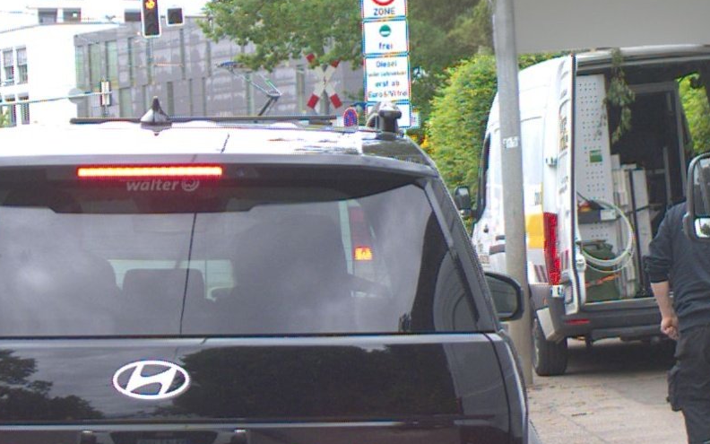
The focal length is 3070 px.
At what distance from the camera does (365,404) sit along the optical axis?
6.64m

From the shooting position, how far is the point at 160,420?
683cm

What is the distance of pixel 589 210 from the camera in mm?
23799

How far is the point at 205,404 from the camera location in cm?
653

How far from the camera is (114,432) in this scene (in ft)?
21.1

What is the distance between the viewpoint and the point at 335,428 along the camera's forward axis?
6662 mm

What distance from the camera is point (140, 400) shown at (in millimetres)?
6488

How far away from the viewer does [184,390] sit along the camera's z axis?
6528mm

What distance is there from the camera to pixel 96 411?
663cm
